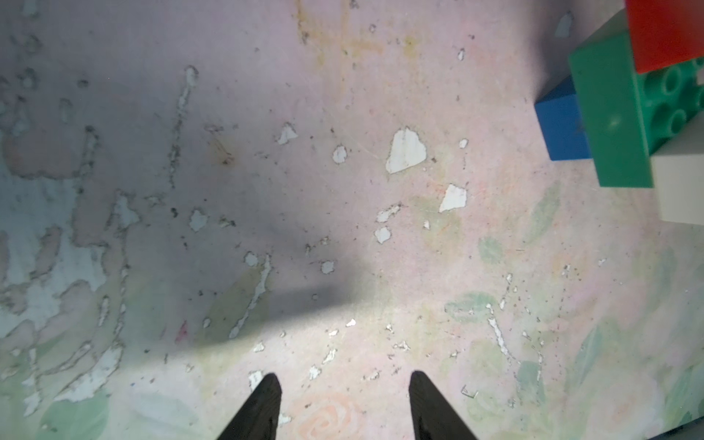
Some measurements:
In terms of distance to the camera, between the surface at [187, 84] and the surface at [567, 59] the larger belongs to the surface at [567, 59].
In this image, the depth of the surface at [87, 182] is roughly 86mm.
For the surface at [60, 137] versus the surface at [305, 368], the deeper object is the surface at [305, 368].
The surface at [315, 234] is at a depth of 111mm.
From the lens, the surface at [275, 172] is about 101mm away.
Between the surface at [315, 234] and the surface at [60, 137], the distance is 92mm.
